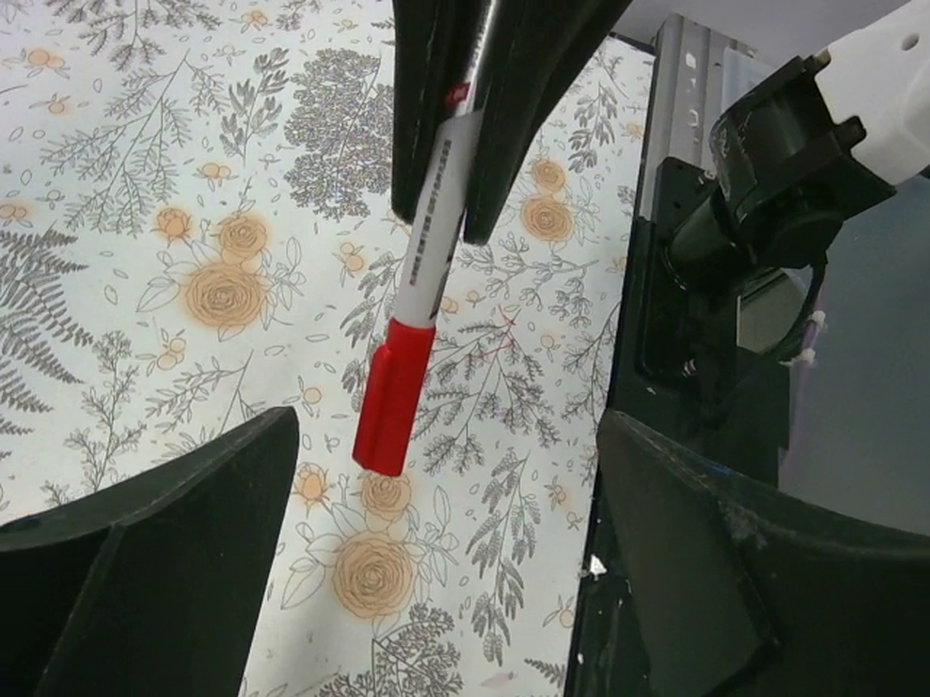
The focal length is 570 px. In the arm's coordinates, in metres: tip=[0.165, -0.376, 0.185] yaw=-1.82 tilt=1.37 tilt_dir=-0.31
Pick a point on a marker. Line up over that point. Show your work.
Marker: at (401, 359)
Where the gripper would land: (370, 531)
Gap right in the image: about -0.016 m (as if seen from straight overhead; perspective puts the point's pixel right of the landing spot)
Gap up in the image: about 0.005 m
Image right, in the arm's axes = (cos(yaw), sin(yaw)) = (cos(-1.82), sin(-1.82)) = (-0.247, -0.969)
Image up, in the arm's axes = (-sin(yaw), cos(yaw)) = (0.969, -0.247)
Move = gap right * image right + gap up * image up = -0.016 * (-0.247, -0.969) + 0.005 * (0.969, -0.247) = (0.009, 0.014) m
New position = tip + move = (0.165, -0.376) + (0.009, 0.014) = (0.174, -0.362) m
Length of the move = sqrt(0.009^2 + 0.014^2) = 0.017 m
Lined up already (within 0.02 m)? 0.017 < 0.02, so yes
